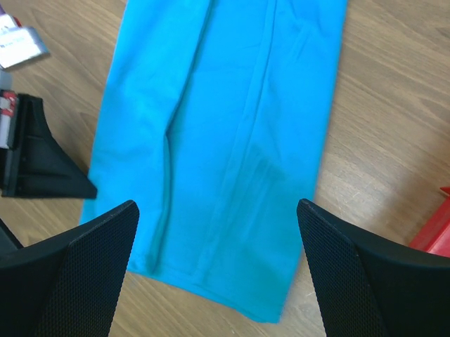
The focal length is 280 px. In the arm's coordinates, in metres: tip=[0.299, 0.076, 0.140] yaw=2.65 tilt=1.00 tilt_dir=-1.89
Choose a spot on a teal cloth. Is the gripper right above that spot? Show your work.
Teal cloth: pixel (213, 122)
Where the gripper would land: (255, 202)
Offset right in the picture ≈ -0.040 m
Offset up in the picture ≈ 0.082 m
Picture right, in the arm's axes = (cos(yaw), sin(yaw)) = (cos(2.65), sin(2.65)) = (-0.882, 0.472)
Picture up, in the arm's axes = (-sin(yaw), cos(yaw)) = (-0.472, -0.882)
Move = offset right × picture right + offset up × picture up = -0.040 × (-0.882, 0.472) + 0.082 × (-0.472, -0.882) = (-0.003, -0.091) m
New position = tip + move = (0.299, 0.076) + (-0.003, -0.091) = (0.296, -0.015) m
Length of the move = √((-0.003)² + (-0.091)²) = 0.091 m
Lined up (within 0.02 m)? 0.091 ≥ 0.02, so no
